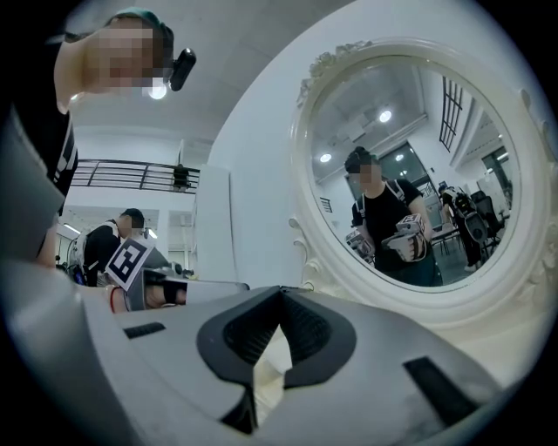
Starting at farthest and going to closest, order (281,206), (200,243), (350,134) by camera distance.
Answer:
(200,243)
(281,206)
(350,134)

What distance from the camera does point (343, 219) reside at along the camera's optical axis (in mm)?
291

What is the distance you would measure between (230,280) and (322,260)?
77.3 centimetres

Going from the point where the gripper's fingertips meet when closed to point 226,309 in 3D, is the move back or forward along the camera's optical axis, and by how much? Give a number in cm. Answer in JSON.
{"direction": "back", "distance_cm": 4.3}

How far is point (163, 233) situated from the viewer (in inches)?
87.92

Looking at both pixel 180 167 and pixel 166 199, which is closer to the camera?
pixel 166 199

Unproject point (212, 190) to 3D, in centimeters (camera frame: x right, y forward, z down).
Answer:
(-54.0, 97.0, -23.6)

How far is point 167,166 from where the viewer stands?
2.780 metres

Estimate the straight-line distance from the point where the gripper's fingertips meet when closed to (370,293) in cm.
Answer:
19.9

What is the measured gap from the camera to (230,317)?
5.6 cm

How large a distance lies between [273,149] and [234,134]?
0.900 metres

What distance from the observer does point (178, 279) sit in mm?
125

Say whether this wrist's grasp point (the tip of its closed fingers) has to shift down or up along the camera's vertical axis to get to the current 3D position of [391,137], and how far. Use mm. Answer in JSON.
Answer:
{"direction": "up", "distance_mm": 249}

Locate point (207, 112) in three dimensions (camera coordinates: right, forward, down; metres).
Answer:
(-2.409, 3.300, -3.549)

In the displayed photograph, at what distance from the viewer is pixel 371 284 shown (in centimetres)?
18.8

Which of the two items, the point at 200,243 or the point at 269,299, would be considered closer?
the point at 269,299

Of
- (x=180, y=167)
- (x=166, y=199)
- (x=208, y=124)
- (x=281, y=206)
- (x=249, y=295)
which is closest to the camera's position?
(x=249, y=295)

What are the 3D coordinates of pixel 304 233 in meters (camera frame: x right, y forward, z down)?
(0.061, 0.319, 0.033)

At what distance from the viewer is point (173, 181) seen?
2.860 meters

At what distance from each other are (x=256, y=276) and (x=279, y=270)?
20.6 centimetres

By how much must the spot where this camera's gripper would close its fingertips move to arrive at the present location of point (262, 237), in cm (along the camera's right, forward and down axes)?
(-7.2, 49.8, 2.9)

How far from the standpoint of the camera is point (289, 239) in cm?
45.7

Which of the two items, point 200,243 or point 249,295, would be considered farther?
point 200,243

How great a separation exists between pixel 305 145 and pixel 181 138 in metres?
5.353

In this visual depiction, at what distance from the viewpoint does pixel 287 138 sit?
486mm

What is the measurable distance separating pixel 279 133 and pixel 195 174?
3774mm

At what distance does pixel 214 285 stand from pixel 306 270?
24.1 cm
